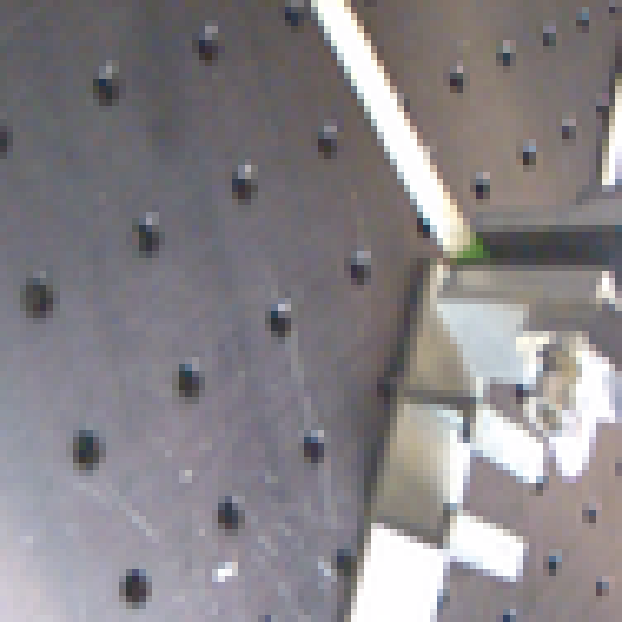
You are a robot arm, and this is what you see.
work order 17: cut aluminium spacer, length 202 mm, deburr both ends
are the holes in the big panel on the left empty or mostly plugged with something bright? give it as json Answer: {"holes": "empty"}
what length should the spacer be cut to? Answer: 202 mm
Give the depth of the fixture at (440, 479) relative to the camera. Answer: 17.8 cm
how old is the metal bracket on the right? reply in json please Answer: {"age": null, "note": "can't tell from the photo"}
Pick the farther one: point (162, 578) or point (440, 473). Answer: Point (440, 473)
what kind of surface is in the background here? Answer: a dark metal surface with rows of holes
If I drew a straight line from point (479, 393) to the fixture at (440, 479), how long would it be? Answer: 2.0 cm
